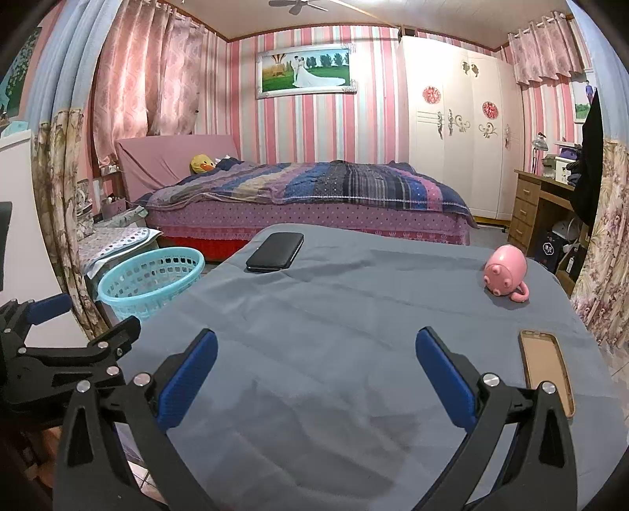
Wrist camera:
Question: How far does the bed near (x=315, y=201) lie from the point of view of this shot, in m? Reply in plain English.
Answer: Along the camera's viewing axis, the bed near (x=315, y=201) is 1.21 m out.

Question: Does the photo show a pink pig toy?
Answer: Yes

